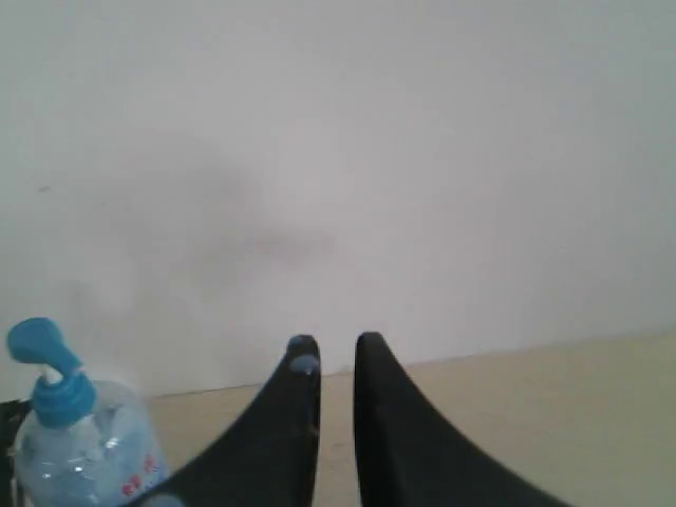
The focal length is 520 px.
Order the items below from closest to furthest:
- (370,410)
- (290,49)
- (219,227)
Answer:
(370,410)
(290,49)
(219,227)

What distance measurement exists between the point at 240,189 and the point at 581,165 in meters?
0.333

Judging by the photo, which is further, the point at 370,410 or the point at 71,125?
the point at 71,125

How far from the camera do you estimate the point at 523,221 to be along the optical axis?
0.527 metres

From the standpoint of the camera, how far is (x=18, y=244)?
57.9cm

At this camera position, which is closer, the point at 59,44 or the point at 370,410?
the point at 370,410

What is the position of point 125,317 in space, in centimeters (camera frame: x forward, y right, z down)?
(61.7, -24.9, 10.2)

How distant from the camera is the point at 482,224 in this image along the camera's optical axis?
21.03 inches

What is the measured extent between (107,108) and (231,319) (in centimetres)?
26.6

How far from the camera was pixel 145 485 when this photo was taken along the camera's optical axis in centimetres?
33.1

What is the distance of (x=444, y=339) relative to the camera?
59.5 centimetres

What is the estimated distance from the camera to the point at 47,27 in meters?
0.464

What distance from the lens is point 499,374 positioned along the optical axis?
0.562 m

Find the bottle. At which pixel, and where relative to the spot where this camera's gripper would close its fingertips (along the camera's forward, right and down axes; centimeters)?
[79, 445], offset (19.4, -15.3, 9.6)

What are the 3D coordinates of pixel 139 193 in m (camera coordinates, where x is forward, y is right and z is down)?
(0.539, -0.203, -0.038)

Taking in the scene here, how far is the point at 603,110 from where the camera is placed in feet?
1.552

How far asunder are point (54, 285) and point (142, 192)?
0.171 meters

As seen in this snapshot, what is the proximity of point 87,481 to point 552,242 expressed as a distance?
451 millimetres
